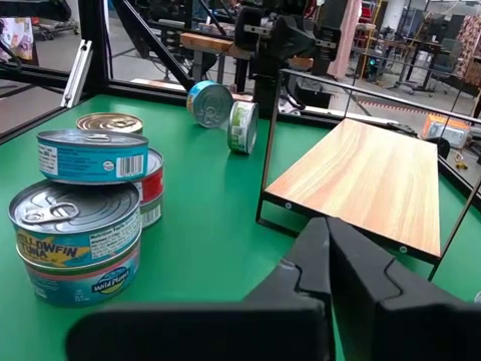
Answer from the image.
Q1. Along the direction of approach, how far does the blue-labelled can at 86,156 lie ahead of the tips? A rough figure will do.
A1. Roughly 130 mm.

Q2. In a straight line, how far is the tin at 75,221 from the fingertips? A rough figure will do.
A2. Roughly 196 mm.

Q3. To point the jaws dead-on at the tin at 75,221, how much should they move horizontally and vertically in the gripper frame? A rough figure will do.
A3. Left 159 mm; down 50 mm.

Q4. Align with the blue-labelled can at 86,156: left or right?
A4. Left.

